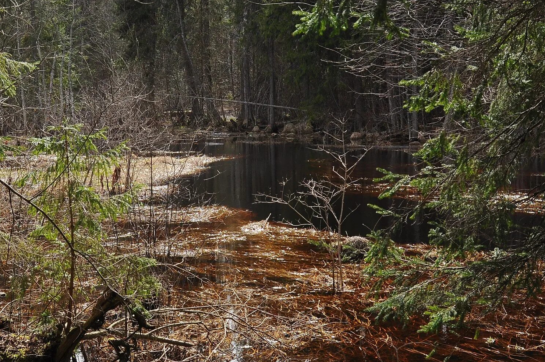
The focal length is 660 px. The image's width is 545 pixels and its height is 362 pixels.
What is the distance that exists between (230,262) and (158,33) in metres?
30.2

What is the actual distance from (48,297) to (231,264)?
17.2 feet

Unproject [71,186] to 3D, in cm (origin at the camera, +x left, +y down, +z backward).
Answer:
(179, 5, -579)

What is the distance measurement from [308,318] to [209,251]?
12.3ft

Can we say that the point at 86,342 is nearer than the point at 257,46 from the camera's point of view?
Yes

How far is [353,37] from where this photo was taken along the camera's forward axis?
2731 centimetres

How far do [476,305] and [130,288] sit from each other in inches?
183

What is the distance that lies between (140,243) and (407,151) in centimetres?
1486

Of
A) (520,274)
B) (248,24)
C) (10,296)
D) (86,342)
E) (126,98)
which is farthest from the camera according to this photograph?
(248,24)

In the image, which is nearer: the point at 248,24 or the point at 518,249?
the point at 518,249

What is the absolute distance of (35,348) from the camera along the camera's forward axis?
237 inches

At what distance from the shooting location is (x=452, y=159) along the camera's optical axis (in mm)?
6720

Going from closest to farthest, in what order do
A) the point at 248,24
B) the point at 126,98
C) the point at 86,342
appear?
the point at 86,342 < the point at 126,98 < the point at 248,24

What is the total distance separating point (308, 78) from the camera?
34.2 metres

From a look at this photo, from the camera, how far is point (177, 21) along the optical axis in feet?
131

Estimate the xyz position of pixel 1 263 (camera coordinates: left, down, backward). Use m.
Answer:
(3.64, 1.11, -8.70)

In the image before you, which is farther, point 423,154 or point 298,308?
point 298,308

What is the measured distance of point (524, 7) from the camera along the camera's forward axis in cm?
477

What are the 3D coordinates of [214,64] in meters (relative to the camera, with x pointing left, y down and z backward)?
(4.32, -8.60, -48.51)

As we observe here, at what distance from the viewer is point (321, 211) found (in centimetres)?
1291

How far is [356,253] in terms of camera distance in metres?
11.4

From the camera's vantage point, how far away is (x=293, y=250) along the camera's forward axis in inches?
487

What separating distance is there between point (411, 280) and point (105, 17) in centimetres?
3344
